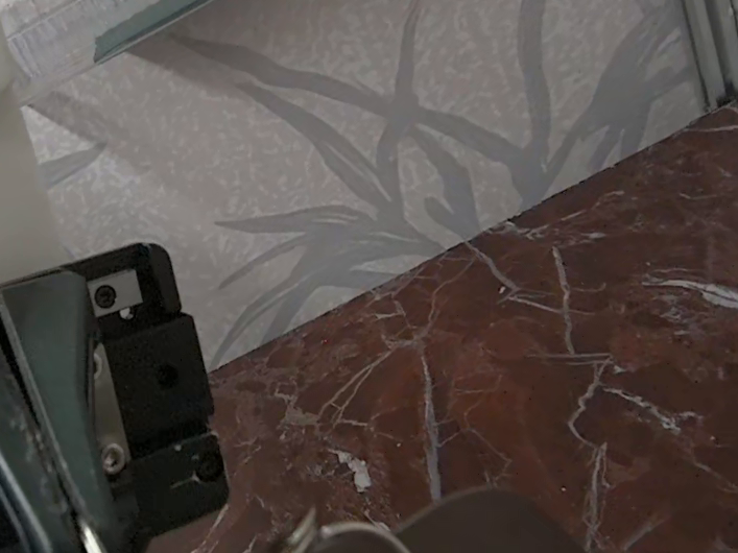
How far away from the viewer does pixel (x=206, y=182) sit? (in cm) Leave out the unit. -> 75.2
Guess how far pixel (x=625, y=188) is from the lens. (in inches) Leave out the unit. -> 29.9
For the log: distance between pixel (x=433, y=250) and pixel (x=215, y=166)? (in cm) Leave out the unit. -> 26.8
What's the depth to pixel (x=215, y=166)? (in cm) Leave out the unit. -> 74.9
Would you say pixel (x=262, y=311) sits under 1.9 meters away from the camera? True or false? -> true
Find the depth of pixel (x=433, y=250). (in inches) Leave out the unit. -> 34.1
